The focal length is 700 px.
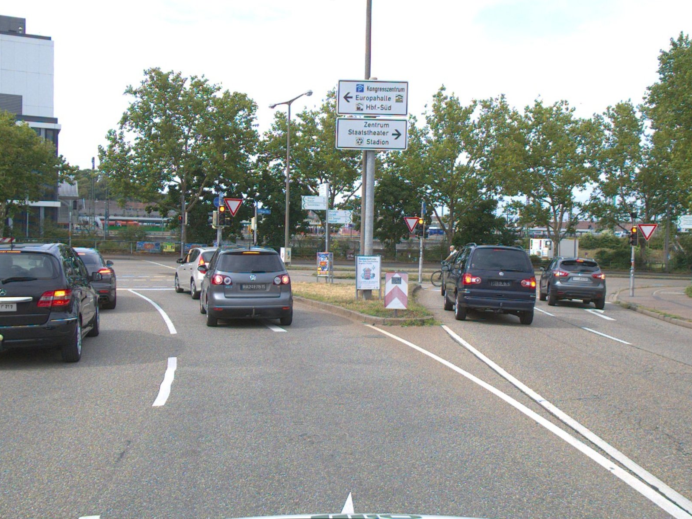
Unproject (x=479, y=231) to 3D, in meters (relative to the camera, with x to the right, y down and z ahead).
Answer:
(12.25, -2.47, 64.53)

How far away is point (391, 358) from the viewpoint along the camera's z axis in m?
10.4

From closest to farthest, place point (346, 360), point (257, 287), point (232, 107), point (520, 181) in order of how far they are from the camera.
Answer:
point (346, 360)
point (257, 287)
point (232, 107)
point (520, 181)

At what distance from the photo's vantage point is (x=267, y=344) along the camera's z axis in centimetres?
1174

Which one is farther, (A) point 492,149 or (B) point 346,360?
(A) point 492,149

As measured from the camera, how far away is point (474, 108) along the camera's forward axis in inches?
2405

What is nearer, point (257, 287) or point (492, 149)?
point (257, 287)

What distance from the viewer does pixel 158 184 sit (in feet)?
164

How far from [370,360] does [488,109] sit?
2032 inches

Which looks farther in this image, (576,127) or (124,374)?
(576,127)

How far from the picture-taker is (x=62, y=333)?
8.99 meters

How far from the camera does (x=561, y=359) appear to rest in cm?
1078

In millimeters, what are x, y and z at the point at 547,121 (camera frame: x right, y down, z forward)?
(19225, -12519, 67073)

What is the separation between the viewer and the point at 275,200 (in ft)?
175

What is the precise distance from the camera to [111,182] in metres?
50.4

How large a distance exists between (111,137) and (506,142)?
3136 cm

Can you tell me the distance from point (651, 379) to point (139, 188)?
146 feet

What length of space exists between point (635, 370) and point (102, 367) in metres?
7.37

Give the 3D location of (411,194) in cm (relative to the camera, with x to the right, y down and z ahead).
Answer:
(548, -520, 5843)

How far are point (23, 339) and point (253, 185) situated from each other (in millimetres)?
46133

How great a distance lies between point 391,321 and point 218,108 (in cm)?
3758

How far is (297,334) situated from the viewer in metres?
13.0

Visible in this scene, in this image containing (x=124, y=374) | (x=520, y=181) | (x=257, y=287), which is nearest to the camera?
(x=124, y=374)
